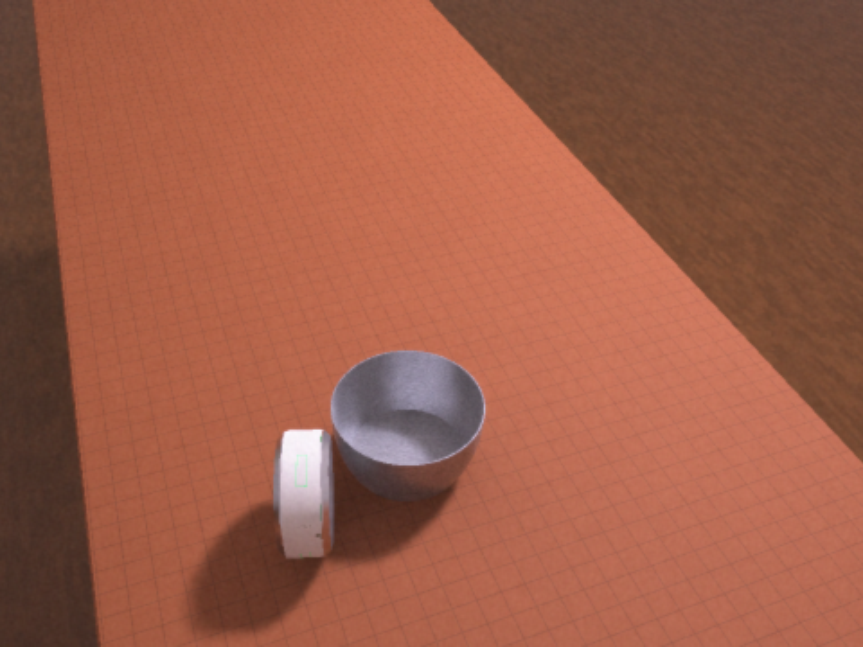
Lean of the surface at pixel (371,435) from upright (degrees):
90
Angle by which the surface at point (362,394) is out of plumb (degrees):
12
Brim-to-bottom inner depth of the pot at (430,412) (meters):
0.055
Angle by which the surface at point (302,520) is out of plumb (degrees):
29
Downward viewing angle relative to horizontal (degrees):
42
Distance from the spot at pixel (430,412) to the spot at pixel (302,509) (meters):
0.176
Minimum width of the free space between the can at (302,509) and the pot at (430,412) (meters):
0.005
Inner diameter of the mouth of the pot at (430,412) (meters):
0.111
